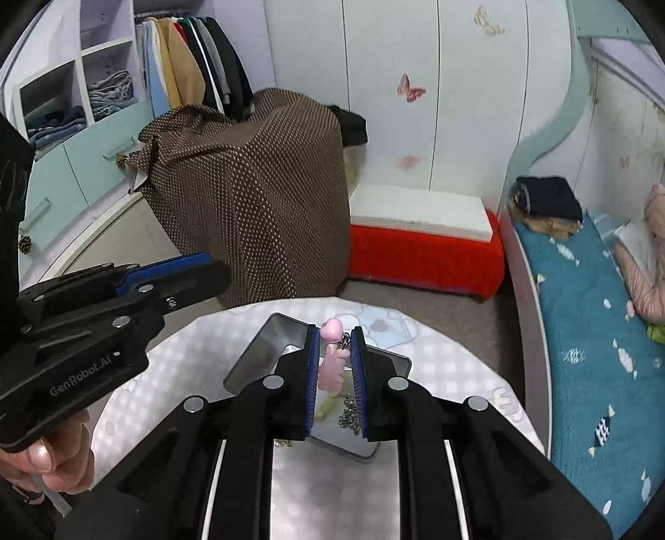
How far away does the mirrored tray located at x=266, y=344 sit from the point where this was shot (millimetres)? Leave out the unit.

253

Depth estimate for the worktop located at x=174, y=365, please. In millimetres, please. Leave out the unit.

285

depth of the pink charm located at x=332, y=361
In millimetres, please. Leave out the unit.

120

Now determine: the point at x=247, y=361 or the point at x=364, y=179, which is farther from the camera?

point at x=364, y=179

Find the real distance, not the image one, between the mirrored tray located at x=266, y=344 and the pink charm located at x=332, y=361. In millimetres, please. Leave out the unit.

152

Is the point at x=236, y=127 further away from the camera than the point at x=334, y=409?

yes

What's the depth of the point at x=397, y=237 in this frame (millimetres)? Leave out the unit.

1004

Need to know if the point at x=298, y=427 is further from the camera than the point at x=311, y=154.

no

